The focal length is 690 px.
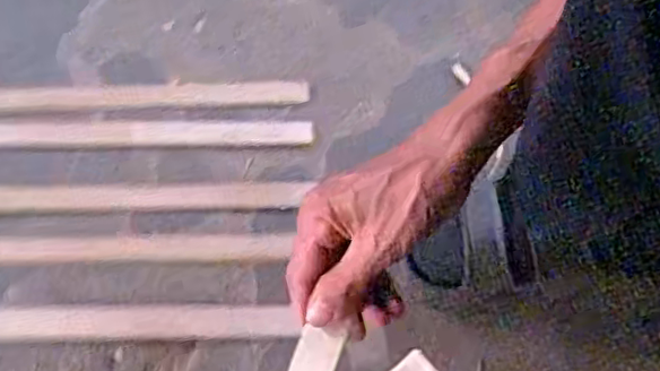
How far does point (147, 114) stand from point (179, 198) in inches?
3.28

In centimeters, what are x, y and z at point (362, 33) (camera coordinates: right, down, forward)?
(2.9, -14.1, 65.5)

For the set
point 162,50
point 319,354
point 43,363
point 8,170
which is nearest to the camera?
point 319,354

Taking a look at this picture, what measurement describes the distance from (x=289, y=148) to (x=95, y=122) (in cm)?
16.9

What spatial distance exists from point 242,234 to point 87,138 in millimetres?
159

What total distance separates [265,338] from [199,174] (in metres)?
0.150

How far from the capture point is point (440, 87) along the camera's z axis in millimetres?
627

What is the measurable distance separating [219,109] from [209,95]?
0.017 m

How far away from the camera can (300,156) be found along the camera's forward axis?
591 millimetres

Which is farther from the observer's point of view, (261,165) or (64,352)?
(261,165)

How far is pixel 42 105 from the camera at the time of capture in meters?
0.579

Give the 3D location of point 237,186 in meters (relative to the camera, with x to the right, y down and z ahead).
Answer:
(-0.077, 0.000, 0.574)

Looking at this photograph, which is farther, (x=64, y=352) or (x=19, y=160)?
(x=19, y=160)

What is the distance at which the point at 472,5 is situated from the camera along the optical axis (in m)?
0.665

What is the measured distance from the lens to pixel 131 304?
0.521 m

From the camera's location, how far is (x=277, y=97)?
2.010ft

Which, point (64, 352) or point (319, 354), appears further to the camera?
point (64, 352)

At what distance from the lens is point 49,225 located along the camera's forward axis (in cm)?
54.2

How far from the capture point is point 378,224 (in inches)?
15.31

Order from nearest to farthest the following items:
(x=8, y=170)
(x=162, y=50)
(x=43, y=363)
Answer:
(x=43, y=363) < (x=8, y=170) < (x=162, y=50)

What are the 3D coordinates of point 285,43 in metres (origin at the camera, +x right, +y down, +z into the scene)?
(-0.042, -0.131, 0.644)

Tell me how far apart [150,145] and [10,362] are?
20.8 centimetres

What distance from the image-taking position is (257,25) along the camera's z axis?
650mm
